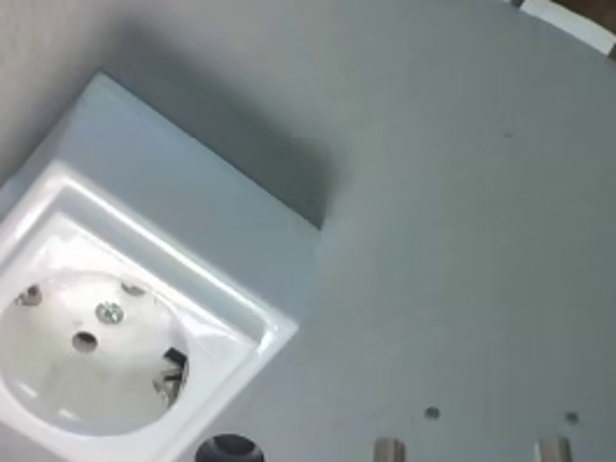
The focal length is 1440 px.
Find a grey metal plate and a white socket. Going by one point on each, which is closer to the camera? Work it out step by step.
Grey metal plate: at (556, 243), depth ~ 34.0 cm
White socket: at (129, 283), depth ~ 29.0 cm
Comparison: 29.0 < 34.0
Closer to the camera: white socket
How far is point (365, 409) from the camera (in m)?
0.363
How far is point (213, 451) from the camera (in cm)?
37.0
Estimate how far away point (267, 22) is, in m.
0.314
